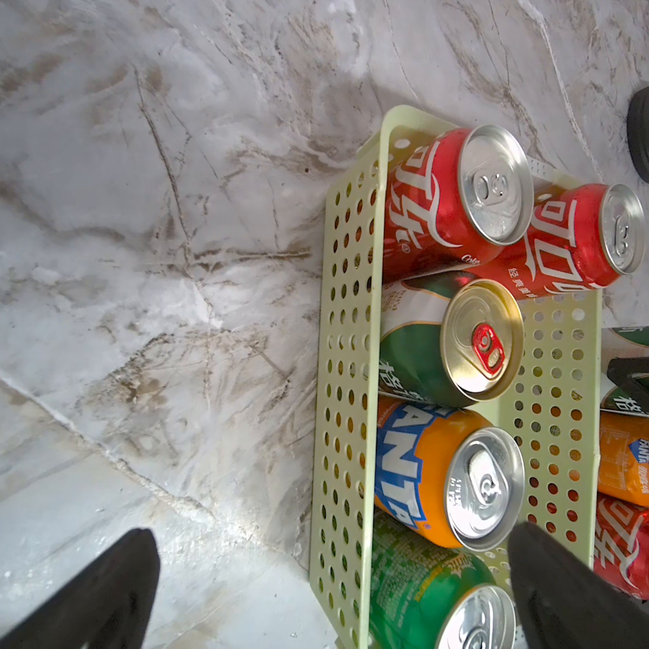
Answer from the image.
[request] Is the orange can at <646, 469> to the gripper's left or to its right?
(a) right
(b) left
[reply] a
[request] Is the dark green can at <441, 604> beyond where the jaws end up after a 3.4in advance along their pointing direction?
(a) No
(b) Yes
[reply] a
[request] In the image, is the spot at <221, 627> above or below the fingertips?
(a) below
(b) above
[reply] a
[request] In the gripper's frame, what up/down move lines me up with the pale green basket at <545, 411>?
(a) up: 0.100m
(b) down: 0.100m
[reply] b
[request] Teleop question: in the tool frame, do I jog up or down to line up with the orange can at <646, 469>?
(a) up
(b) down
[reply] b
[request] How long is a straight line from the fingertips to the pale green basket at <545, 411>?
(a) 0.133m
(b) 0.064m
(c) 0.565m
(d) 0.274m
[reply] d
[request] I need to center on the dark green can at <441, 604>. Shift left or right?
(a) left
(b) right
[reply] b
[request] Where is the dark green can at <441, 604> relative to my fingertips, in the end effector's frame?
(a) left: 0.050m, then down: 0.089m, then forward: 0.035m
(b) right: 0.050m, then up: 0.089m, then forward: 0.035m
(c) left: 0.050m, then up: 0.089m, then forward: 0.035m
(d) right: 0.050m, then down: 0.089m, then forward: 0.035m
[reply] d
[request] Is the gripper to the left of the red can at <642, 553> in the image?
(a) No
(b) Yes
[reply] b
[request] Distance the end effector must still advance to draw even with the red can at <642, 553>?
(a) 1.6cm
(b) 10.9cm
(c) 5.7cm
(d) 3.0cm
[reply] b
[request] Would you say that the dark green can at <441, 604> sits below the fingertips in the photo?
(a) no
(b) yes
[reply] b
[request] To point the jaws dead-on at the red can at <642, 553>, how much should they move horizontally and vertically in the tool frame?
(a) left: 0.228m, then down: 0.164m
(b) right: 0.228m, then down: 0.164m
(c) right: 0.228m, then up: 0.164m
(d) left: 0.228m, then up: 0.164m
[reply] b
